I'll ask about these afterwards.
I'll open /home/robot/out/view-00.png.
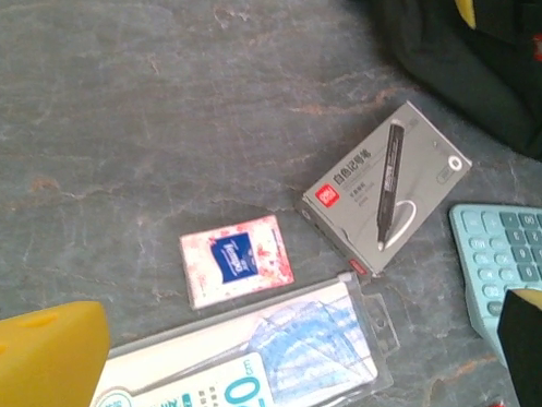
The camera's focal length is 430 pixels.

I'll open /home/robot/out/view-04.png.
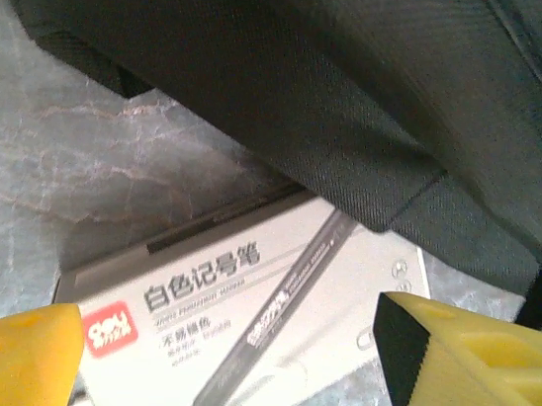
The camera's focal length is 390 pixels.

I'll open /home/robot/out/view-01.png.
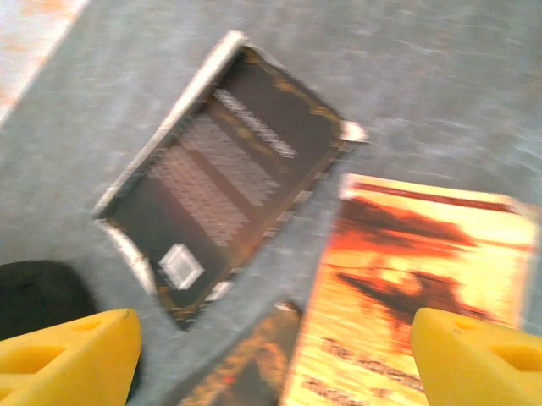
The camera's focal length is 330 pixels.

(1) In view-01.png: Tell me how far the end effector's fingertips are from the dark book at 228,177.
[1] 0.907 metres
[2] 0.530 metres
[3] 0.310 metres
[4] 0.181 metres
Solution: 4
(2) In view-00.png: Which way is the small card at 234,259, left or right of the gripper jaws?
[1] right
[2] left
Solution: 2
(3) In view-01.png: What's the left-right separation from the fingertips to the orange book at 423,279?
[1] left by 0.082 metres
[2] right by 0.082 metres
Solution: 2
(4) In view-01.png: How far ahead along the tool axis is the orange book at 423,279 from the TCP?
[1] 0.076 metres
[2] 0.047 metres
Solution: 1
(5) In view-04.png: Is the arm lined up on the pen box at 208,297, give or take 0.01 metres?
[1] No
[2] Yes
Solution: 1
